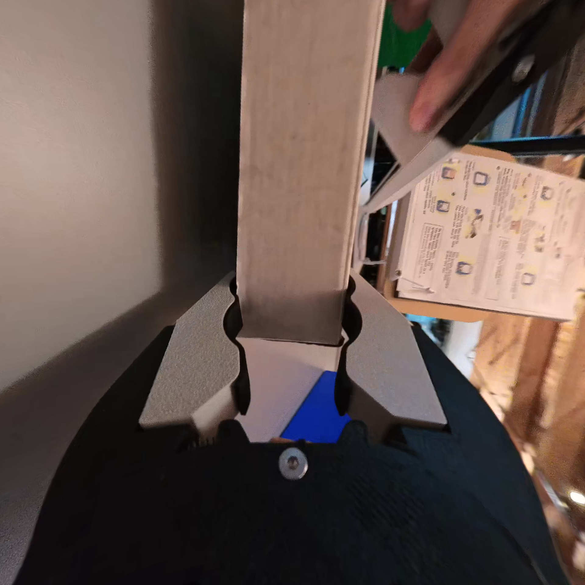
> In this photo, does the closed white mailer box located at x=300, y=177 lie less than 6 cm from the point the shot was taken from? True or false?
false
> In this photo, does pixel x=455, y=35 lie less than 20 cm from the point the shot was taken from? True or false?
true
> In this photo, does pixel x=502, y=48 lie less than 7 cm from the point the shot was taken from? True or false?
false
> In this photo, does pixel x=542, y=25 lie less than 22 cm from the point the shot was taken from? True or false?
true
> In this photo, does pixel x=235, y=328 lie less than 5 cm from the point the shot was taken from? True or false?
false
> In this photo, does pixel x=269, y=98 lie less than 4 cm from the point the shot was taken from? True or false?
false
